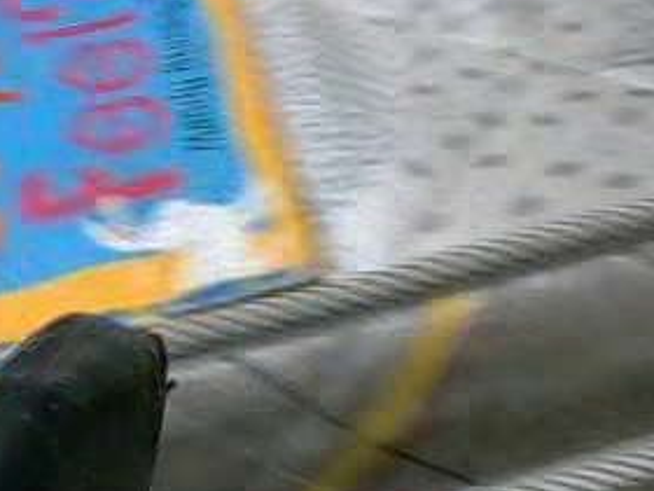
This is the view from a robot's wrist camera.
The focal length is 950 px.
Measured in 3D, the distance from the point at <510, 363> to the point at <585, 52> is 10.9 cm.
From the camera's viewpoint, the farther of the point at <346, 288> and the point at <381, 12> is the point at <381, 12>.
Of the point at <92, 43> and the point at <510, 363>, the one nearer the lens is the point at <510, 363>.
